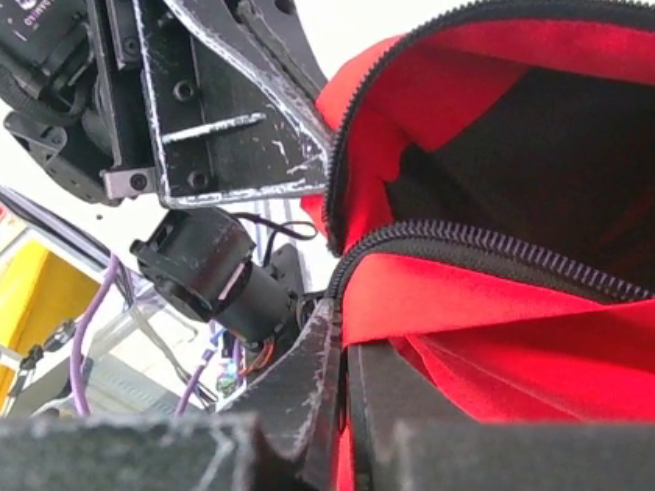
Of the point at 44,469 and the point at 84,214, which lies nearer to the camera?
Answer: point at 44,469
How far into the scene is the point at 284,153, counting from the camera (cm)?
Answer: 15.7
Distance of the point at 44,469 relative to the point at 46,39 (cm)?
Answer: 27.2
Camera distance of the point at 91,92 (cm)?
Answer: 29.9
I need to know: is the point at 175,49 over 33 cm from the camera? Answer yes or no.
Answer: No
